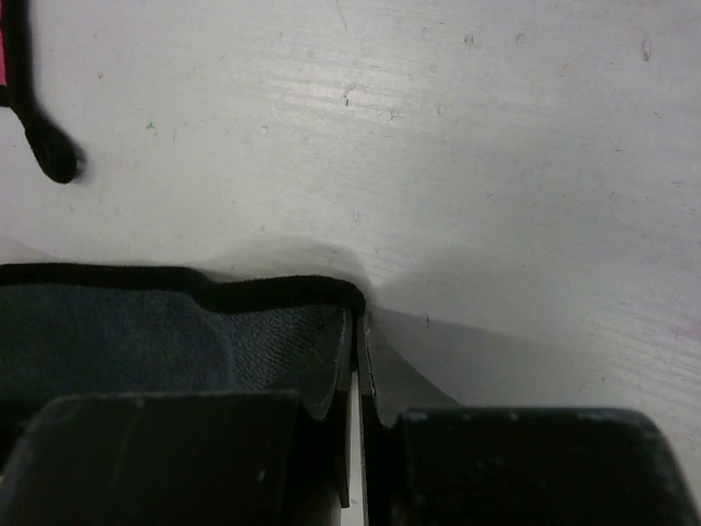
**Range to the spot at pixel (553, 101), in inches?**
4.5 in.

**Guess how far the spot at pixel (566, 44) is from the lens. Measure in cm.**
11.1 cm.

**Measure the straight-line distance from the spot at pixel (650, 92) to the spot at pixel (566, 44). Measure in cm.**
2.4 cm.

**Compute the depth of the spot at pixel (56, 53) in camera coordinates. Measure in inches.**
7.2 in.

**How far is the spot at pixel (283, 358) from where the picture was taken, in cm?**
16.6 cm.

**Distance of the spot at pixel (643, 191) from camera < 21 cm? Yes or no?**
Yes.

